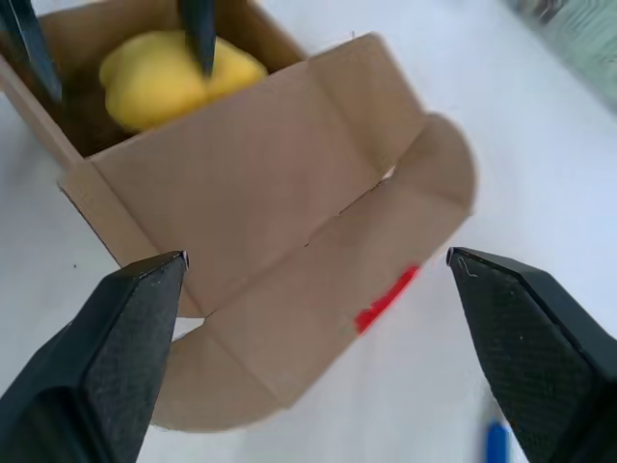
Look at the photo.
Seen from the camera, which is farther off, the surface at column 350, row 340 or the surface at column 147, row 76? Answer: The surface at column 147, row 76
In three-dimensional space, how far apart are the surface at column 223, row 384 and the surface at column 401, row 130? Answer: 17.1 centimeters
How long would a straight line from the surface at column 276, row 342 to the surface at column 244, row 376 be? Answer: 2.0 centimeters
